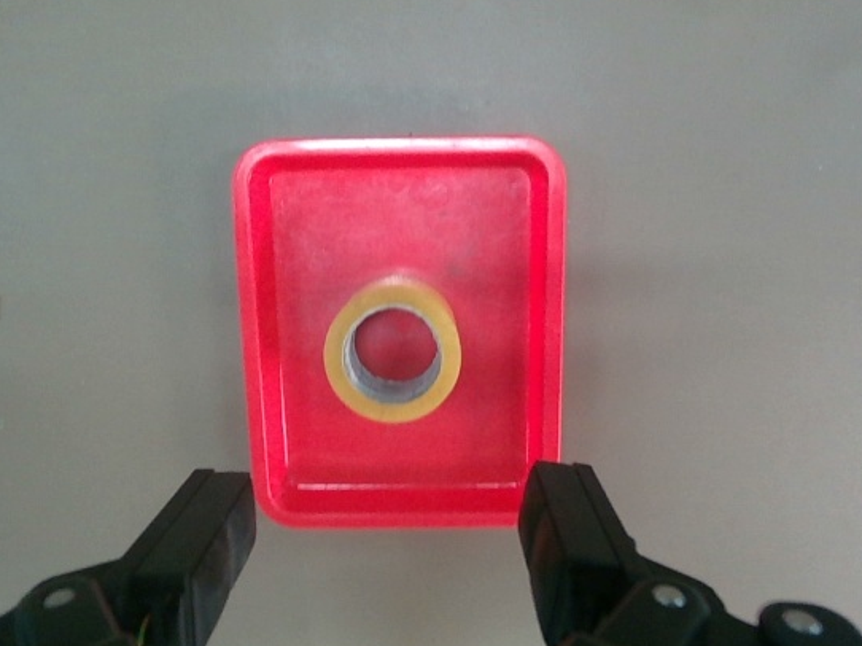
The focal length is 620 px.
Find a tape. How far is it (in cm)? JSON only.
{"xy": [380, 400], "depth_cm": 50.6}
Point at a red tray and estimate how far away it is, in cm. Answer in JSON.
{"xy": [436, 234], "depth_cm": 52.3}
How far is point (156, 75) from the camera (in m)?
0.51
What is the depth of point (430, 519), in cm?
54.0
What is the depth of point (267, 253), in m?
0.52
